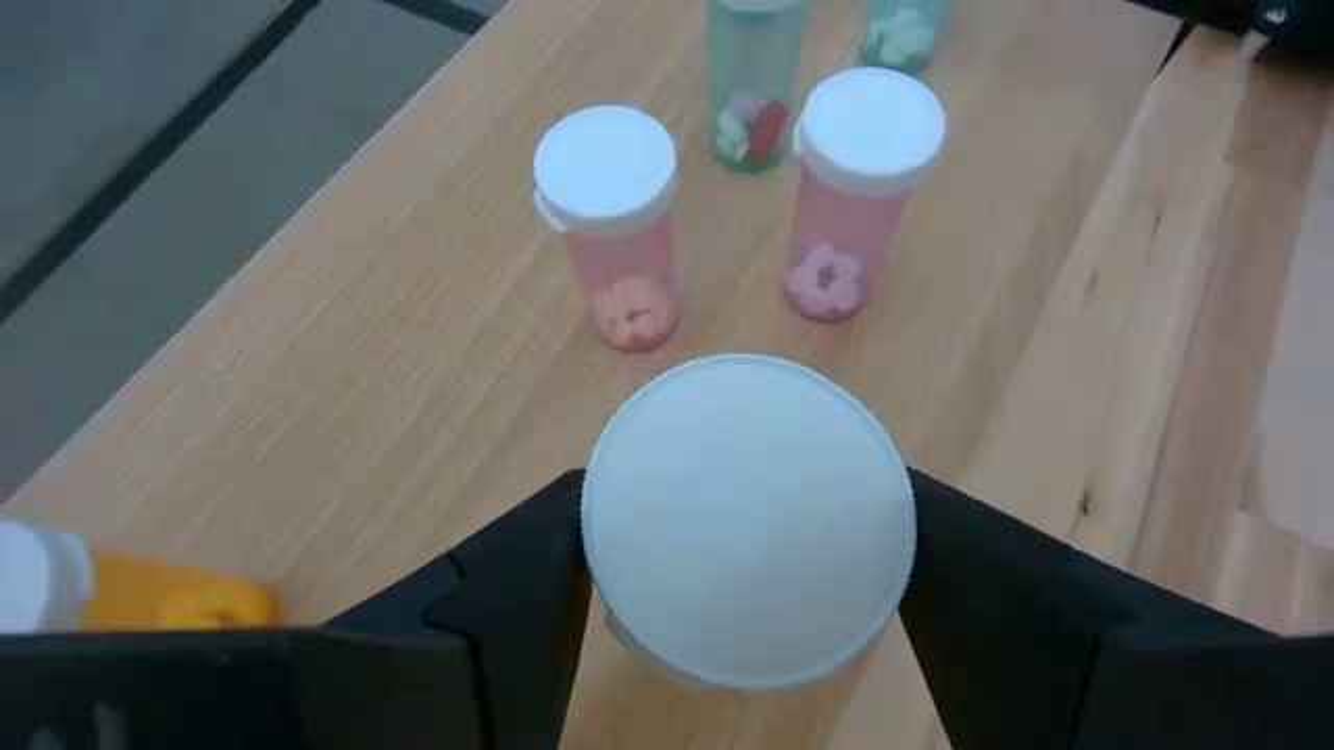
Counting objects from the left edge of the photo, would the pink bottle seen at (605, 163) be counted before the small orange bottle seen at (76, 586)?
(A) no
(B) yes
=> (A) no
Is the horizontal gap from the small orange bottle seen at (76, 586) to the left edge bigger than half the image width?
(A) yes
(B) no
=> (B) no
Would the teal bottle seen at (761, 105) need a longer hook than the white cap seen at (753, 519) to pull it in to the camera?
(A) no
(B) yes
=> (B) yes
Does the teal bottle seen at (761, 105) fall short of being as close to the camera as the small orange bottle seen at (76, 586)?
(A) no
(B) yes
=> (B) yes
